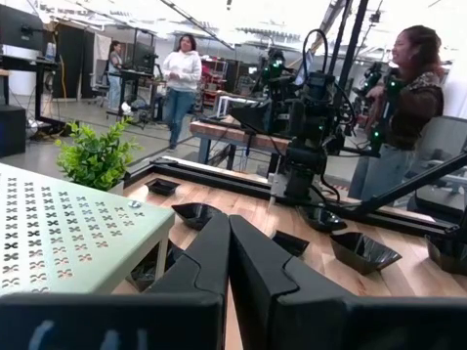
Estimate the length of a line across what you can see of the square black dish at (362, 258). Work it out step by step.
Real size ≈ 9.9 cm
Edges: (330, 237), (385, 266)
Apparent size = √((385 − 330)² + (266 − 237)²) = 62 px
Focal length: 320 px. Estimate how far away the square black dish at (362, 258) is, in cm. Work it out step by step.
Depth = focal length × real size / apparent size = 320 × 9.9 / 62 = 51.1 cm
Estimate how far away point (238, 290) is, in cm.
8.6
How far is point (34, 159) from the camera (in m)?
3.190
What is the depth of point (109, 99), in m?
4.635
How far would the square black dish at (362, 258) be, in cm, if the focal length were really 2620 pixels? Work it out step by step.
Depth = focal length × real size / apparent size = 2620 × 9.9 / 62 = 418.4 cm
